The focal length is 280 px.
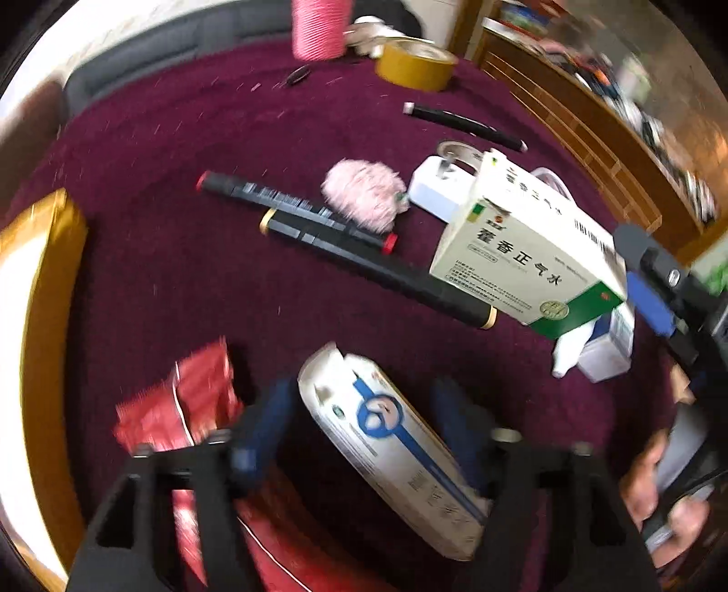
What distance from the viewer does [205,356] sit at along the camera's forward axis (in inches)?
4.67

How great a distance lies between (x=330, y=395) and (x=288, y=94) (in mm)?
313

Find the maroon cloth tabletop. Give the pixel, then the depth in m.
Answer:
(191, 292), 0.143 m

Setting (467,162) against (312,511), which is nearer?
(312,511)

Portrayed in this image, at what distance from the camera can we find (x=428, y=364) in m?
0.145

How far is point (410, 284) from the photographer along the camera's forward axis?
149 mm

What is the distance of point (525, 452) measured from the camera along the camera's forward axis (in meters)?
0.062

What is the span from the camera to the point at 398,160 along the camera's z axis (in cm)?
20.9

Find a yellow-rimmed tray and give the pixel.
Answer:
(50, 319)

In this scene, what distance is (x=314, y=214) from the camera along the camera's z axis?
15.4 cm

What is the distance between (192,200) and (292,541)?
0.714 ft

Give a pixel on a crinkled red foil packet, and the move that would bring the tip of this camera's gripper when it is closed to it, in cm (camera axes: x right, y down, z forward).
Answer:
(191,405), offset (-7.5, 0.9, -3.0)

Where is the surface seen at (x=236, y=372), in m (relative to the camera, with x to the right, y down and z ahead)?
(-0.065, 0.034, 0.130)

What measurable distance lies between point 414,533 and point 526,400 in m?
0.100

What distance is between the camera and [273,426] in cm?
8.4

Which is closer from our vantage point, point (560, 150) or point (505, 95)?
point (560, 150)

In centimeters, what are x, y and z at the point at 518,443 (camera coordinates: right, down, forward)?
(4.6, 4.0, 6.6)

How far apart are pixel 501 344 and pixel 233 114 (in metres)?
0.318

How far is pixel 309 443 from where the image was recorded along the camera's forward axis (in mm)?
122

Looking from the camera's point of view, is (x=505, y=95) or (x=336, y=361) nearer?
(x=336, y=361)
